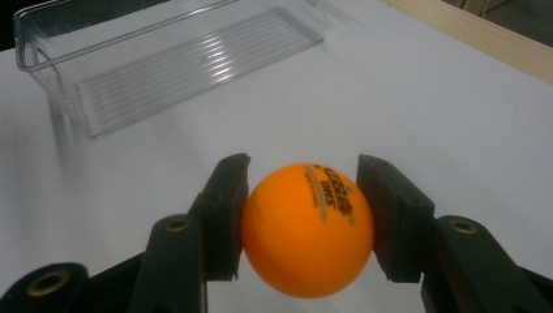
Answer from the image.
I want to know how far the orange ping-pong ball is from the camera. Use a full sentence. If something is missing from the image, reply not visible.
The estimated depth of the orange ping-pong ball from the camera is 2.5 inches.
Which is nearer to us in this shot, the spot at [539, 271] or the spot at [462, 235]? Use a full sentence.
The spot at [539, 271] and the spot at [462, 235] differ in depth, and the closer of them is the spot at [462, 235].
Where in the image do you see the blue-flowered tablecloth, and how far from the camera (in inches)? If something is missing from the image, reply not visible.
not visible
